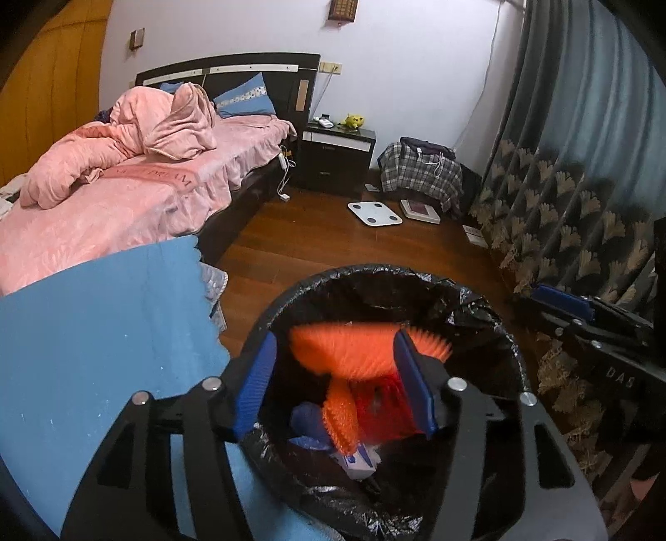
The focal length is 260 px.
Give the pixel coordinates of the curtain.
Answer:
(583,166)

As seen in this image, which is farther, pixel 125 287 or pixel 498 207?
pixel 498 207

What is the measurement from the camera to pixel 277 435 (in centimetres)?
19.4

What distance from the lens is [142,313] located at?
0.253 metres

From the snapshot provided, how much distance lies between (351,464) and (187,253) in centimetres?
37.6

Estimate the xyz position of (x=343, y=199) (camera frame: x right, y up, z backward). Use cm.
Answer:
(6.1, 51.8, -174.7)

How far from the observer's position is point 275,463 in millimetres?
157

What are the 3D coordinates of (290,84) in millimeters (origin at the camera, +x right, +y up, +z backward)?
(-339, 1442, -1537)

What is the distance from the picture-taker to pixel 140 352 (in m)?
0.216

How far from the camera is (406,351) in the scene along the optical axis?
3.74 inches

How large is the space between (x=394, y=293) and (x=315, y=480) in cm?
27.6

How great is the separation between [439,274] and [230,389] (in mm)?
1362

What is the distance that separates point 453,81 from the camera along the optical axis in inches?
55.10

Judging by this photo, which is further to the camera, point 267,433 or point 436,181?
point 436,181

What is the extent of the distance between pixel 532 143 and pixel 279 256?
5.422 ft

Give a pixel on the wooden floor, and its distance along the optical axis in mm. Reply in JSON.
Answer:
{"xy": [333, 246], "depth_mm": 1323}

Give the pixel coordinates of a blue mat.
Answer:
[104, 333]

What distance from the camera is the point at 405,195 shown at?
1.821 meters

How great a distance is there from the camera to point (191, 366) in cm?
22.6

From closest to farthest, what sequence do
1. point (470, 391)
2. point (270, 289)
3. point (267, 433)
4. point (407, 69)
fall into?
1. point (470, 391)
2. point (267, 433)
3. point (270, 289)
4. point (407, 69)
